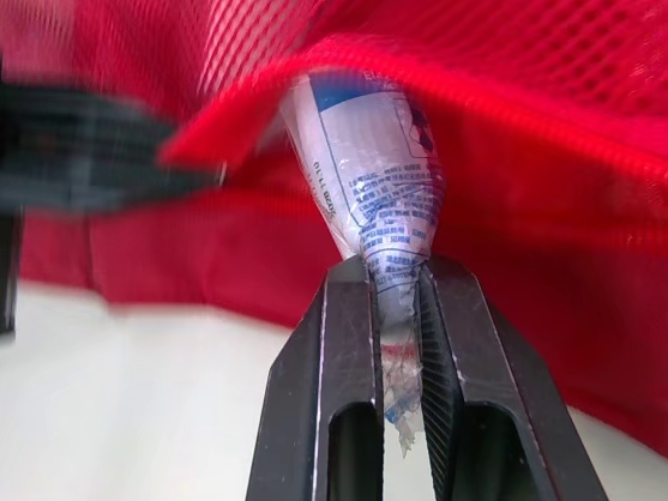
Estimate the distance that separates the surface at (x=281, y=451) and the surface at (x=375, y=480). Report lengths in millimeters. About 15 millimeters
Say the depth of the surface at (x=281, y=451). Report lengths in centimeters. About 5.7 centimeters
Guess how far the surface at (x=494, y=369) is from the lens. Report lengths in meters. About 0.063 meters
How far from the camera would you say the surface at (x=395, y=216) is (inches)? About 3.5 inches
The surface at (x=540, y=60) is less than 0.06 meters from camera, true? No
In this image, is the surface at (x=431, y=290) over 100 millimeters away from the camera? No
